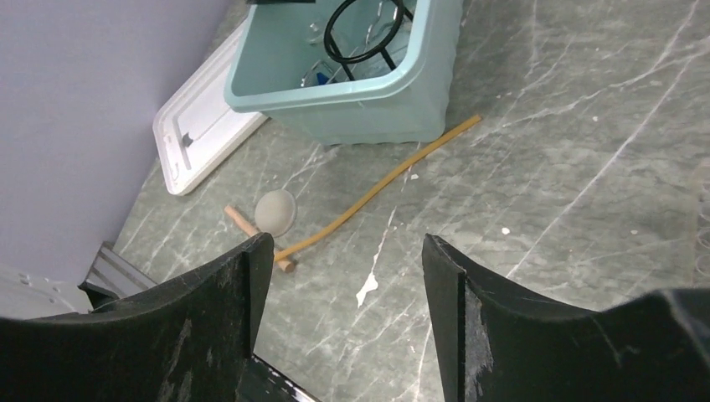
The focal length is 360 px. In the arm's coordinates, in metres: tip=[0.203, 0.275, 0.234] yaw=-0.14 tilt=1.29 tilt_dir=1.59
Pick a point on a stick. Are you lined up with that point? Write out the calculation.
Stick: pixel (287, 265)
Going straight down, the gripper lands at: (473, 300)
Error right in the image ~ -0.209 m
Error up in the image ~ 0.049 m
Image right, in the arm's axes = (cos(yaw), sin(yaw)) = (cos(-0.14), sin(-0.14)) = (0.990, -0.140)
Image up, in the arm's axes = (-sin(yaw), cos(yaw)) = (0.140, 0.990)
Move = error right * image right + error up * image up = -0.209 * (0.990, -0.140) + 0.049 * (0.140, 0.990) = (-0.200, 0.078) m
Target = tip + move = (0.203, 0.275) + (-0.200, 0.078) = (0.003, 0.353) m
Distance to move = sqrt((-0.200)**2 + 0.078**2) = 0.215 m
Lined up (within 0.02 m)? 0.215 >= 0.02, so no
